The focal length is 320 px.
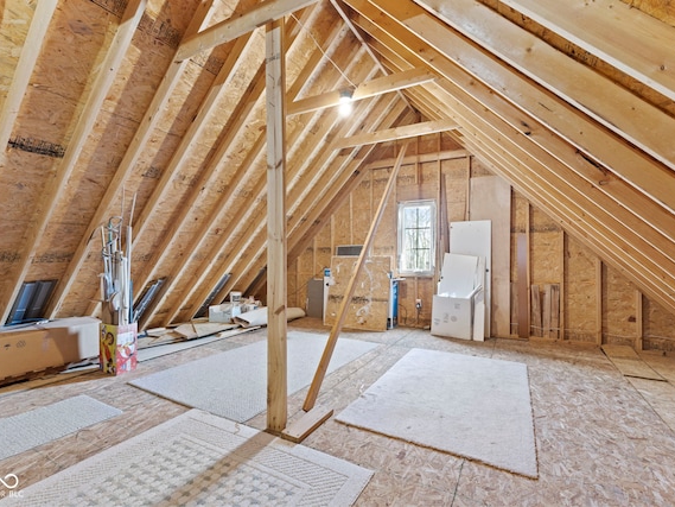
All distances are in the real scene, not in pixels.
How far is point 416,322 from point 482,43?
15.9 ft

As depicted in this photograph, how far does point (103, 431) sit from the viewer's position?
2.28 meters

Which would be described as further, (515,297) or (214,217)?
(515,297)

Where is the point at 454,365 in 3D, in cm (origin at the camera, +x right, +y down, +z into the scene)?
(136, 129, 363)

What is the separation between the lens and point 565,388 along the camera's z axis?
294 cm

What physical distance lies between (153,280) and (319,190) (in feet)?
9.11

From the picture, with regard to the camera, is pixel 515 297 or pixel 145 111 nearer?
pixel 145 111

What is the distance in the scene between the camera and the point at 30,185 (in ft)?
8.96

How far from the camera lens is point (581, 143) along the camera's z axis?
1.42 metres

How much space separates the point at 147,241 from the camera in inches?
152

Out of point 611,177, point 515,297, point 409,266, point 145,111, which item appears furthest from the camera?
point 409,266

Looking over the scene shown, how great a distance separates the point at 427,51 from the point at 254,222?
10.6ft

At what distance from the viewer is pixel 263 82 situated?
310cm

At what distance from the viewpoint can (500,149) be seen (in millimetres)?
3108

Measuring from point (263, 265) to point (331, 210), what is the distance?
169cm

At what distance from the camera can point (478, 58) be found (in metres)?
1.70

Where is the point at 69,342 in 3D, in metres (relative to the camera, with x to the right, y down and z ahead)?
(-2.81, 0.94, 3.45)

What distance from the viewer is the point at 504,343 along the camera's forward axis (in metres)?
4.59

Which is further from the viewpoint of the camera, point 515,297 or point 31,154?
point 515,297

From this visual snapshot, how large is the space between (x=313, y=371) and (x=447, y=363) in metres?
1.56

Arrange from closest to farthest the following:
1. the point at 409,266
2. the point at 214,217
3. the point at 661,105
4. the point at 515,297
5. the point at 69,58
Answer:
1. the point at 661,105
2. the point at 69,58
3. the point at 214,217
4. the point at 515,297
5. the point at 409,266

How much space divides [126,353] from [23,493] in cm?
189

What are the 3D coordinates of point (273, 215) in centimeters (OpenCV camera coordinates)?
(-44, -26, 224)
